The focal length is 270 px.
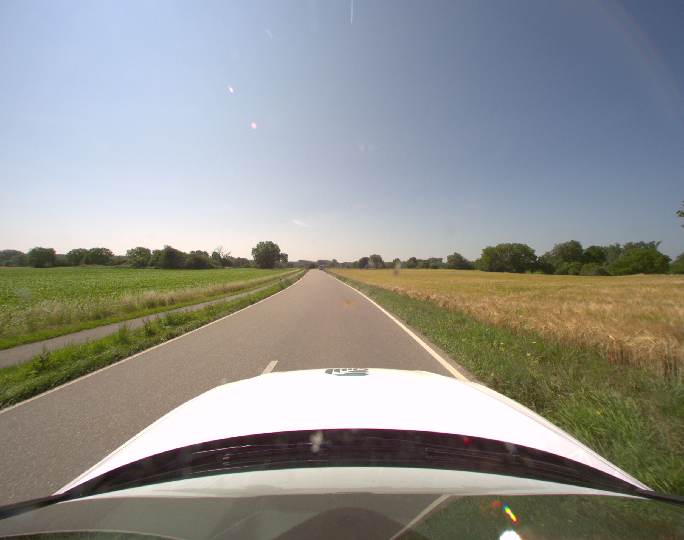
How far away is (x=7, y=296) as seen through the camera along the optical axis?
19.7m

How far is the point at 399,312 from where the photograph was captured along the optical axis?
901cm

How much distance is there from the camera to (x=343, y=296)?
51.1 feet

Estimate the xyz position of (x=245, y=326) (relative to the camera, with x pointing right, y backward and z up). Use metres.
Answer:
(-2.82, -7.82, -1.63)

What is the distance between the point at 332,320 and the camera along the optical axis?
8.30 metres

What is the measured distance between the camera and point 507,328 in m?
6.48

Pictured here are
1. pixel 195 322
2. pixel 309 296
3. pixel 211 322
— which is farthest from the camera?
pixel 309 296

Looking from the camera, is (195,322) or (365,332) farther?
(195,322)

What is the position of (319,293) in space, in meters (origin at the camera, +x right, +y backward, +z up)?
(-1.50, -17.87, -1.55)

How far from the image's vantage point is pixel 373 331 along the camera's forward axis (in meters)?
6.55

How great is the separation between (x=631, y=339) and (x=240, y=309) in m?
11.3

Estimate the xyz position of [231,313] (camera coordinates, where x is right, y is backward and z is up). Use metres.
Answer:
(-4.27, -10.32, -1.66)

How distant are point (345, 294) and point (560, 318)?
12356 mm

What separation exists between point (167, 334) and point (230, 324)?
1862 mm

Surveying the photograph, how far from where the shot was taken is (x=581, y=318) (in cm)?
508

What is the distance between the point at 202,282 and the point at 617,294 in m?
45.4

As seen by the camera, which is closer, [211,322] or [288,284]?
[211,322]

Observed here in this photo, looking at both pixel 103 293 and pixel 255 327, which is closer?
pixel 255 327

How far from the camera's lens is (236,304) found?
11.7m

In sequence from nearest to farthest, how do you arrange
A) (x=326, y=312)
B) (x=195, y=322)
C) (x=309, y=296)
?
1. (x=195, y=322)
2. (x=326, y=312)
3. (x=309, y=296)

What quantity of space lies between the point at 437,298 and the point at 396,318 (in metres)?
3.46

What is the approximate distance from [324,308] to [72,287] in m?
32.6

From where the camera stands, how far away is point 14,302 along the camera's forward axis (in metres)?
16.9
